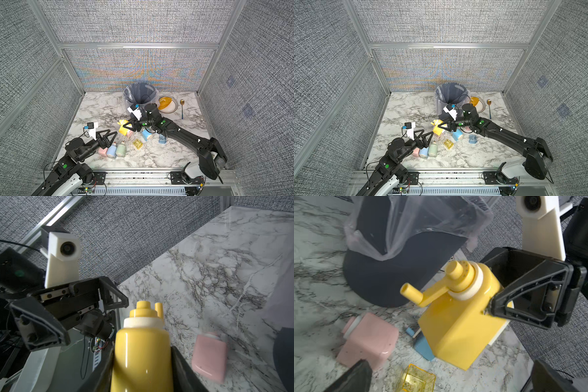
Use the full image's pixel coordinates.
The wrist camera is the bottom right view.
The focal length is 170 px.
fingertips → the boxy yellow plastic crank sharpener at 457,327 (metres): 0.047
